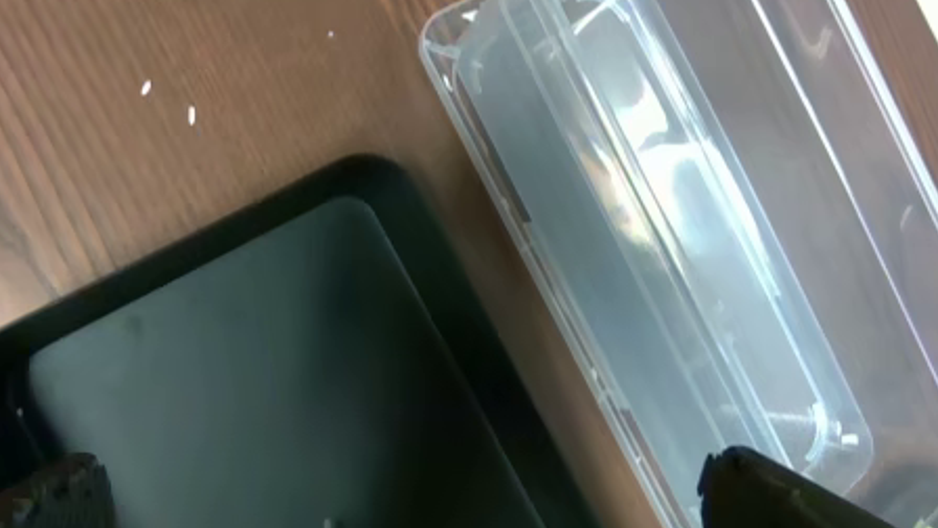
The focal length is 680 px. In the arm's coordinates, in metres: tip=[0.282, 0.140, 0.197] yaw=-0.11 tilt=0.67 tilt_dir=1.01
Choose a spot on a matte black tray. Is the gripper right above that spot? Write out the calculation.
Matte black tray: pixel (275, 371)
Spot straight below the gripper: (240, 386)
Error right in the picture ≈ 0.014 m
Error up in the picture ≈ 0.007 m
Picture right, in the arm's axes = (cos(yaw), sin(yaw)) = (cos(-0.11), sin(-0.11)) = (0.994, -0.110)
Picture up, in the arm's axes = (-sin(yaw), cos(yaw)) = (0.110, 0.994)
Move = error right × picture right + error up × picture up = 0.014 × (0.994, -0.110) + 0.007 × (0.110, 0.994) = (0.015, 0.005) m
Target = tip + move = (0.282, 0.140) + (0.015, 0.005) = (0.297, 0.145) m
Distance to move = √(0.015² + 0.005²) = 0.016 m
Lined up (within 0.02 m)? 0.016 < 0.02, so yes
